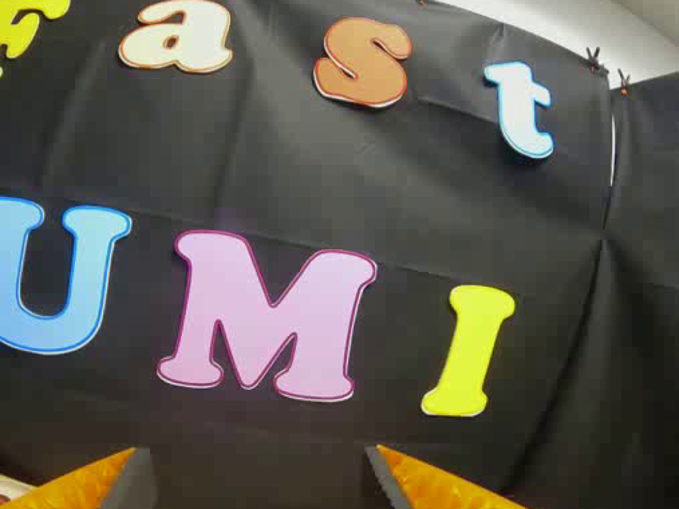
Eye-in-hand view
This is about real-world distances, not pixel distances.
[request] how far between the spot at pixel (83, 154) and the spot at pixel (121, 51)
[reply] 25.0cm
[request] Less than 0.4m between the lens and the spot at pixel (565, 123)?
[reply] no
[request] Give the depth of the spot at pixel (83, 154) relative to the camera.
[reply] 65.2cm
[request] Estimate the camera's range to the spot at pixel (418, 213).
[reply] 78.7cm
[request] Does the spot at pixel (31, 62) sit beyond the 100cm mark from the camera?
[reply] no
